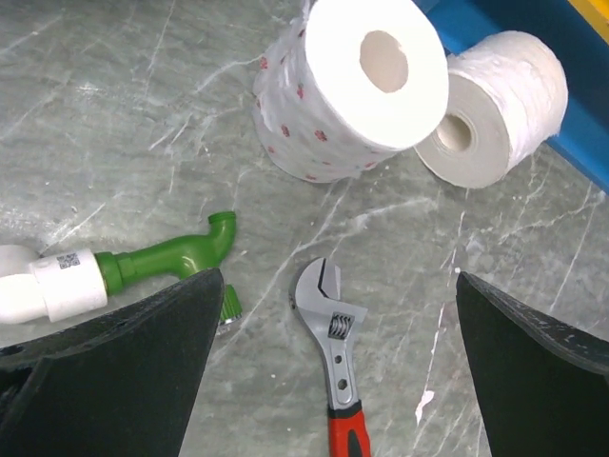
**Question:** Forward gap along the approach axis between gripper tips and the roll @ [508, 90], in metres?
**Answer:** 0.208 metres from the fingertips.

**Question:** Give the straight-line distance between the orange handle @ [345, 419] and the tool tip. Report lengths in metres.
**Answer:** Roughly 0.226 metres.

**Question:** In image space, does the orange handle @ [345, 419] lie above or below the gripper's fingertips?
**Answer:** In the 2D image, the orange handle @ [345, 419] is below the gripper's fingertips.

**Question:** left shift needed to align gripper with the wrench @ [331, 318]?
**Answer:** Yes

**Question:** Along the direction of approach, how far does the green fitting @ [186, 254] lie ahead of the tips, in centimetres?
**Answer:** The green fitting @ [186, 254]: 7.9 centimetres.

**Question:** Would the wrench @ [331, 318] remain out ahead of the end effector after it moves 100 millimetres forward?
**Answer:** No

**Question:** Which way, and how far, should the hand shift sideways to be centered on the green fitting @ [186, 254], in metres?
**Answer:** Best guess: 0.108 metres left.

